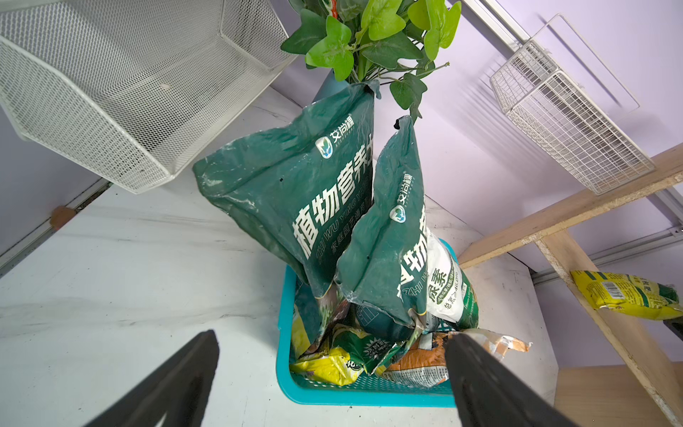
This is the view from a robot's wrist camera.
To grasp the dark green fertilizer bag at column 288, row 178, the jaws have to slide left.
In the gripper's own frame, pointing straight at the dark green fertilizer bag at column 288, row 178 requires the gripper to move up.
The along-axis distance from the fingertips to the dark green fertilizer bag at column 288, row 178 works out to 0.099 metres.
